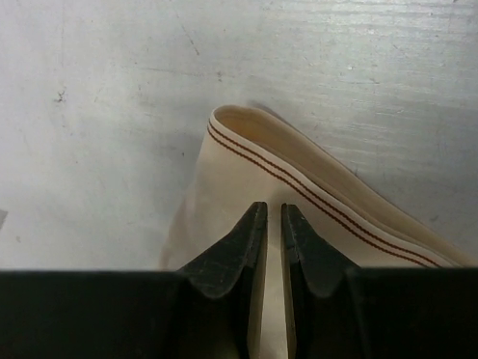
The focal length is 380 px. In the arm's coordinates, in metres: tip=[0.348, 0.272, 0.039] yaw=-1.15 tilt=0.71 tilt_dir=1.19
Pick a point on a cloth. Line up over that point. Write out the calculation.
Cloth: pixel (255, 158)
Spot straight below the gripper: (282, 194)
Gap right in the picture ≈ -0.011 m
Gap up in the picture ≈ 0.015 m
Picture right, in the arm's axes = (cos(yaw), sin(yaw)) = (cos(-1.15), sin(-1.15)) = (0.408, -0.913)
Picture up, in the arm's axes = (-sin(yaw), cos(yaw)) = (0.913, 0.408)
Move = gap right · picture right + gap up · picture up = -0.011 · (0.408, -0.913) + 0.015 · (0.913, 0.408) = (0.009, 0.016) m
Target = tip + move = (0.348, 0.272) + (0.009, 0.016) = (0.357, 0.288) m
Distance to move = √(0.009² + 0.016²) = 0.018 m
Lined up before the move (within 0.02 m)? 0.018 < 0.02, so yes
